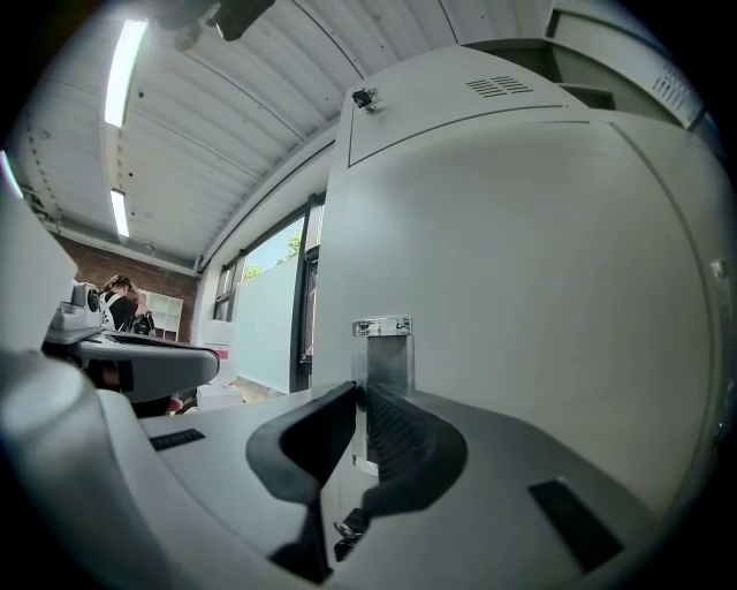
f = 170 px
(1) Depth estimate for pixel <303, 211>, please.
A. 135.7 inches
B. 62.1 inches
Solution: B
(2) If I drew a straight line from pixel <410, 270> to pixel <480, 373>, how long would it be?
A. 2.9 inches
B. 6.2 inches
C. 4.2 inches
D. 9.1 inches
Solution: A
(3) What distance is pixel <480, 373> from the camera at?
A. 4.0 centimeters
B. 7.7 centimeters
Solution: B
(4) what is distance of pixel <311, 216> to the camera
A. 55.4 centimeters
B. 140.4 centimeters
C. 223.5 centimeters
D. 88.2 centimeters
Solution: B
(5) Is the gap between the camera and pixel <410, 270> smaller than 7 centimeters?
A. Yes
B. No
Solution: B
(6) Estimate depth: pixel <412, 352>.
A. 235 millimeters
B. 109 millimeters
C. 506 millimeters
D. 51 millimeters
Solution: B
